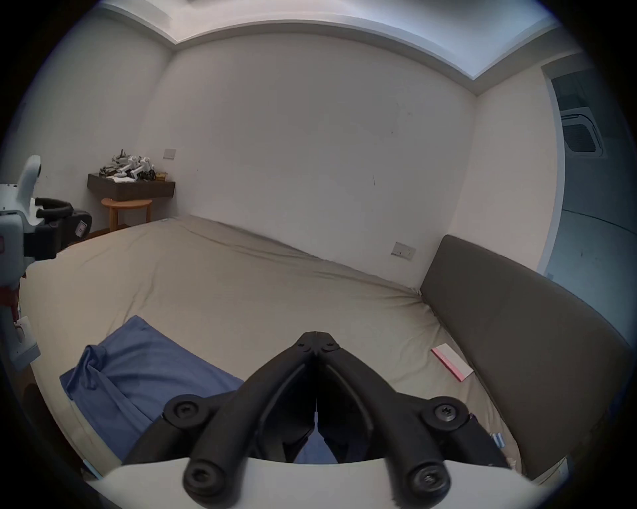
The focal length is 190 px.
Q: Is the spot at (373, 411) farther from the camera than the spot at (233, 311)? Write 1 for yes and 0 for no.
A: 0
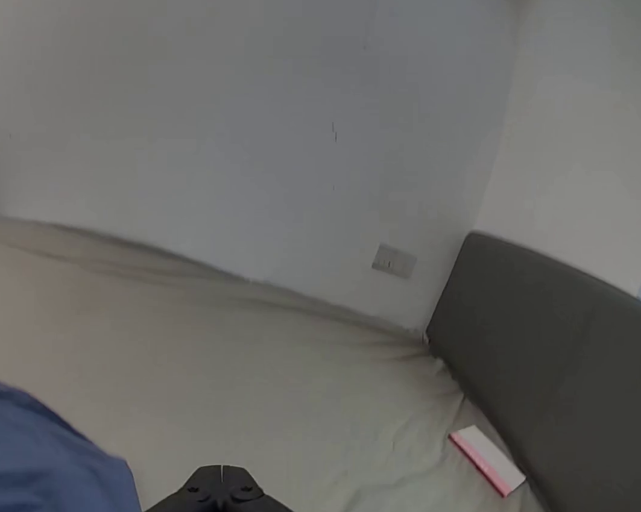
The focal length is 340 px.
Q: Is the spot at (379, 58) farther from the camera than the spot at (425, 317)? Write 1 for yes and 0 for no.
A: 0
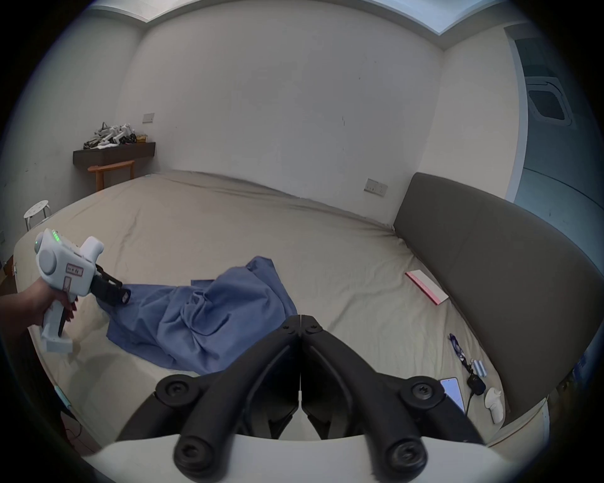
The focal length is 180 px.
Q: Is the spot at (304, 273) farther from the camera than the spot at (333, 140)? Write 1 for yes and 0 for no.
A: 0
